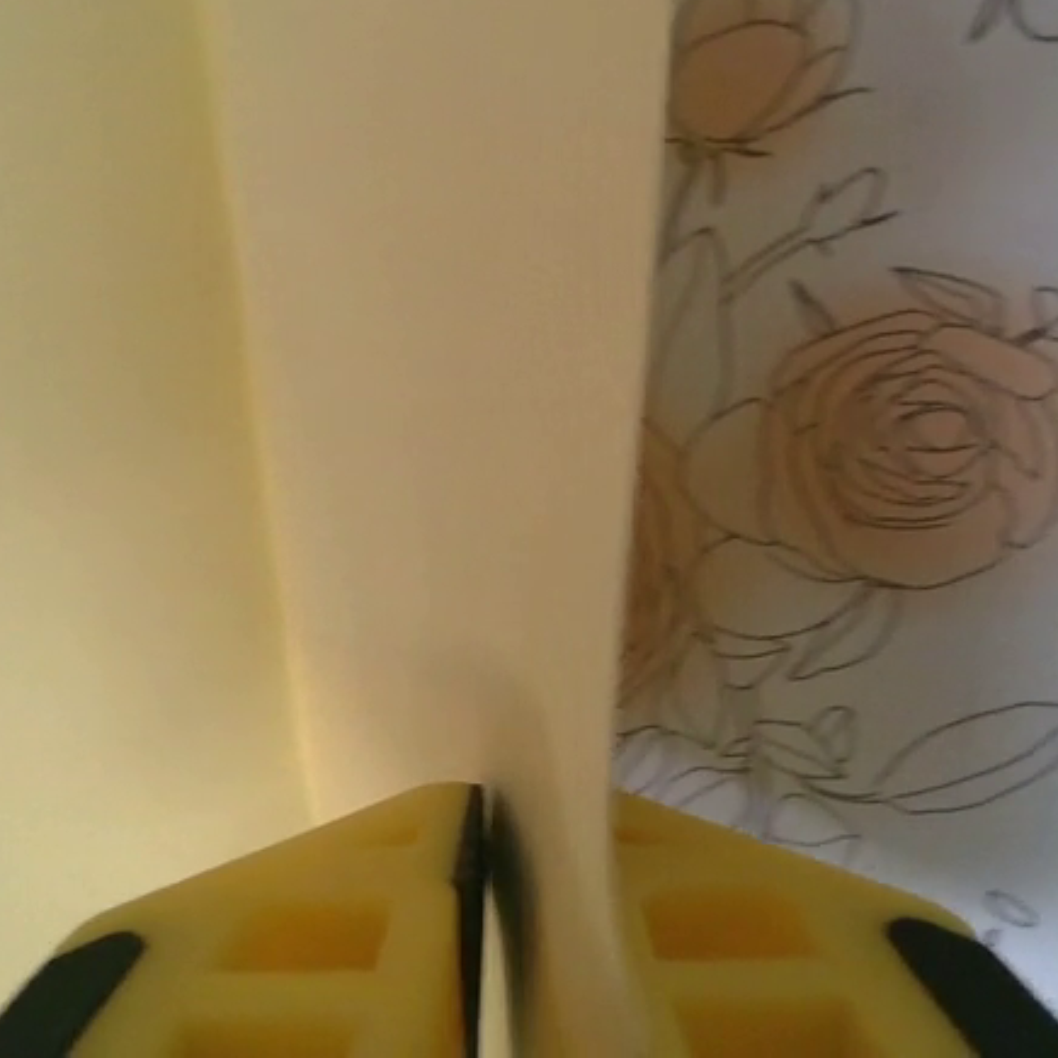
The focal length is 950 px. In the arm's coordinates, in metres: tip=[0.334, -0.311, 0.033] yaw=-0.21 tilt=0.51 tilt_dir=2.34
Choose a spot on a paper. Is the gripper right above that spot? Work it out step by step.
Paper: pixel (945, 632)
Spot straight below the gripper: (516, 823)
Error right in the image ≈ 0.038 m
Error up in the image ≈ 0.019 m
Image right, in the arm's axes = (cos(yaw), sin(yaw)) = (cos(-0.21), sin(-0.21)) = (0.978, -0.208)
Image up, in the arm's axes = (-sin(yaw), cos(yaw)) = (0.208, 0.978)
Move = error right * image right + error up * image up = 0.038 * (0.978, -0.208) + 0.019 * (0.208, 0.978) = (0.041, 0.011) m
Target = tip + move = (0.334, -0.311) + (0.041, 0.011) = (0.375, -0.300) m
Distance to move = sqrt(0.041^2 + 0.011^2) = 0.042 m
Lined up (within 0.02 m)? 0.042 >= 0.02, so no
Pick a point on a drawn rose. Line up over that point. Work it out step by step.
Drawn rose: pixel (768, 20)
Spot straight below the gripper: (516, 823)
Error right in the image ≈ 0.020 m
Error up in the image ≈ 0.076 m
Image right, in the arm's axes = (cos(yaw), sin(yaw)) = (cos(-0.21), sin(-0.21)) = (0.978, -0.208)
Image up, in the arm's axes = (-sin(yaw), cos(yaw)) = (0.208, 0.978)
Move = error right * image right + error up * image up = 0.020 * (0.978, -0.208) + 0.076 * (0.208, 0.978) = (0.035, 0.070) m
Target = tip + move = (0.334, -0.311) + (0.035, 0.070) = (0.369, -0.241) m
Distance to move = sqrt(0.035^2 + 0.070^2) = 0.078 m
Lined up to begin with (within 0.02 m)? 0.078 >= 0.02, so no
